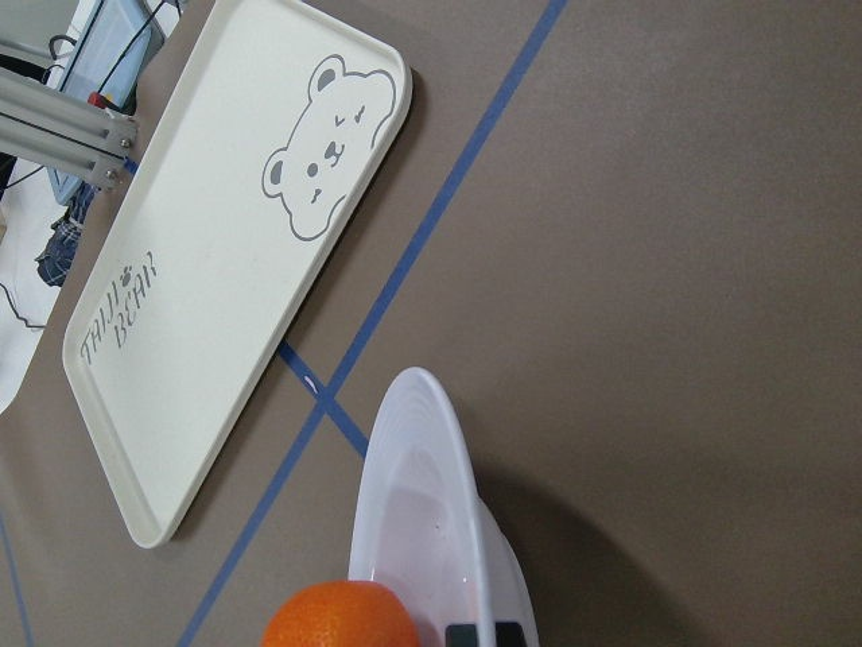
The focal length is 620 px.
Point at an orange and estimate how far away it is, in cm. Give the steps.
Location: (330, 613)
Endpoints: (275, 613), (407, 613)
Apparent span = 407 - 275 = 132 px
Physical span ≈ 4.9 cm
Distance from the camera = focal length · physical span / apparent span = 620 · 4.9 / 132 = 23.0 cm
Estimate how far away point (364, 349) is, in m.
0.35
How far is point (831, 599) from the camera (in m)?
0.20
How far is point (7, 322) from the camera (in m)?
1.04
